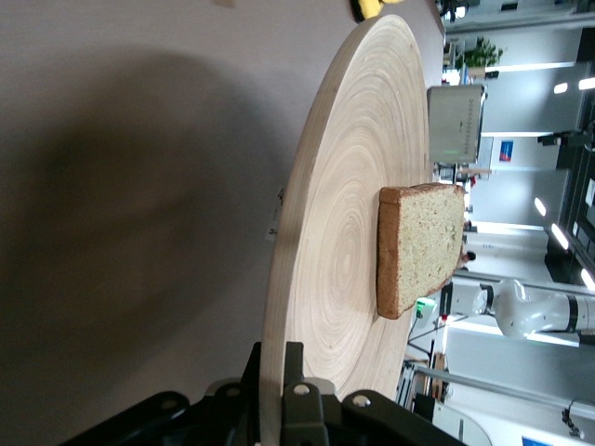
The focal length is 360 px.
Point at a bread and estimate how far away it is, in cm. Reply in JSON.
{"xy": [420, 217], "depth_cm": 31.4}
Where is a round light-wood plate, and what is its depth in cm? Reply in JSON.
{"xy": [364, 137], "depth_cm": 23.6}
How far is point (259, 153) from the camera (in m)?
0.275
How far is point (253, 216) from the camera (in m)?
0.274
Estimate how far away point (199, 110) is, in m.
0.209
